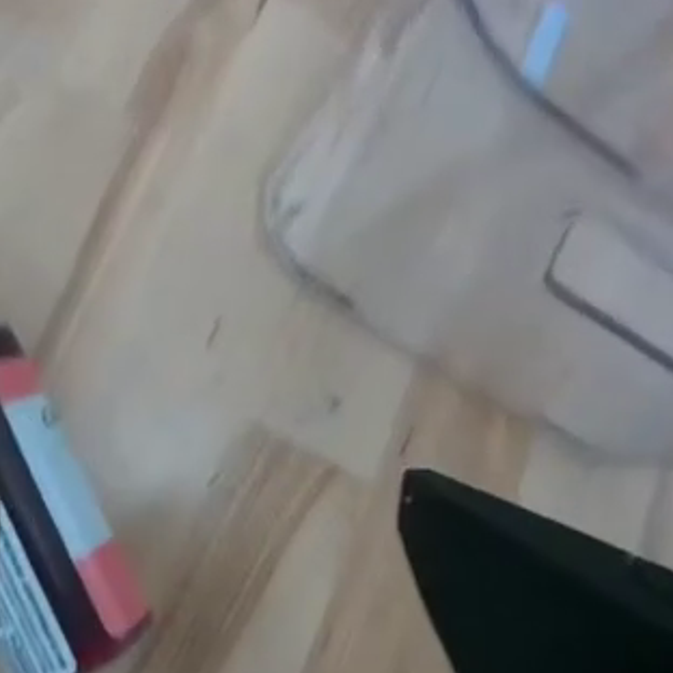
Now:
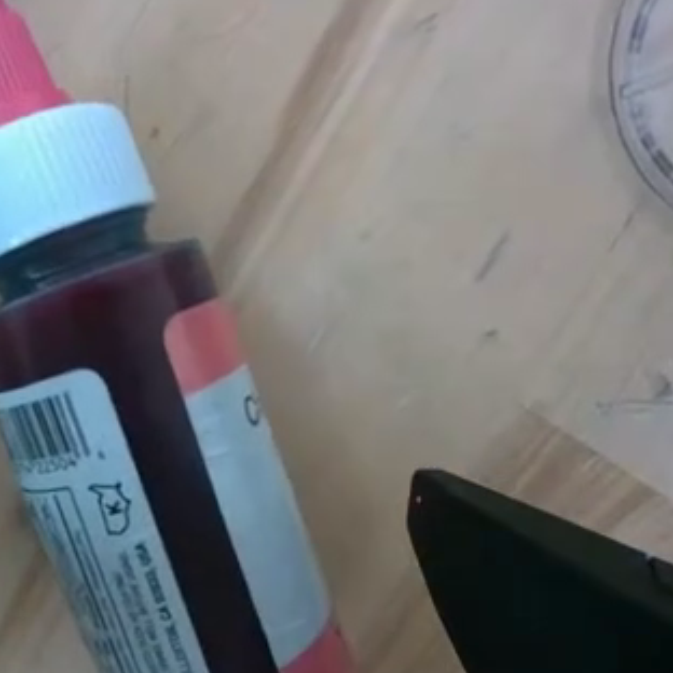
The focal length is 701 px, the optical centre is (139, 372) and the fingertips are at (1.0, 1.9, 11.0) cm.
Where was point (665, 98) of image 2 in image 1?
[298, 235]
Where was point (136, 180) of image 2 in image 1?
out of view
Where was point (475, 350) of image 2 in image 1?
[211, 386]
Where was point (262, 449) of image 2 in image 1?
[56, 441]
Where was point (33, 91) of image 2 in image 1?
out of view
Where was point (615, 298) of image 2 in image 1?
[292, 349]
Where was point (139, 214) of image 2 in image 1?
out of view
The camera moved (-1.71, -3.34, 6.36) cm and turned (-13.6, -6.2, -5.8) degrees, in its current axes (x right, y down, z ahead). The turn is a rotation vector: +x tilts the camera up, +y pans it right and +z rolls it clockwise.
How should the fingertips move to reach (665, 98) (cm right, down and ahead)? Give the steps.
In image 1: (298, 235)
Lens distortion: small
Without the rotation = (298, 235) rotated by (13.6, 6.2, 5.8) degrees = (420, 66)
Shift in x = 420 - 665 = -245 px
Pixels from centre = 420 - 139 = 281 px
Depth = (focal length · move right - pixels from centre · move ahead) / shift = (701 · (-1.71) - 281 · 6.36) / (-245) = (-1198.71 - 1787.16) / (-245) = -2985.87 / (-245) = 12.2 cm
Right of the camera ≈ 9.3 cm
Down from the camera ≈ -4.9 cm
From the fingertips = (right, down, depth) - fingertips = (9.3, -4.9, 12.2) - (1.0, 1.9, 11.0) = (8.3, -6.8, 1.2) cm
If I closed now, would that point be between the fingertips? no
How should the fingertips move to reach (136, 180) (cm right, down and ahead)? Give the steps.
In image 1: out of view, so can't triangulate
Estimated depth ≈ 9.0 cm
Right of the camera = (x - centre x) · depth / focal length = (136 - 139) · 9.0 / 701 = 0.0 cm
Down from the camera = (y - centre y) · depth / focal length = (180 - 372) · 9.0 / 701 = -2.5 cm
From the fingertips = (right, down, depth) - fingertips = (0.0, -2.5, 9.0) - (1.0, 1.9, 11.0) = (-1.0, -4.4, -2.0) cm
If I closed now, would that point be between the fingertips? no
